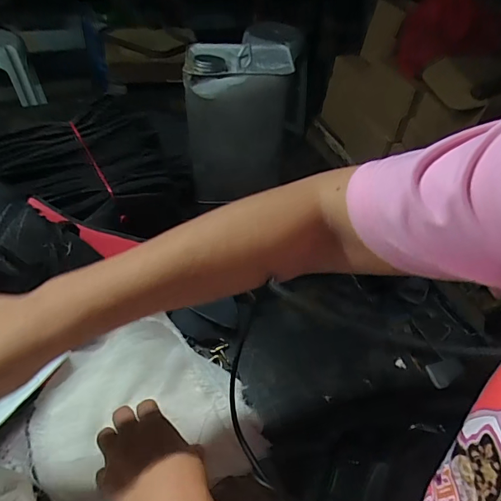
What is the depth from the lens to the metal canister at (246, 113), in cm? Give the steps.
Opposite edges: (228, 43), (228, 202)
Actual size parallel to the image plane: about 26.2 cm
Apparent size = 202 - 43 = 159 px
Focal length: about 420 px
Depth = focal length * actual size / apparent size = 420 * 26.2 / 159 = 69.2 cm
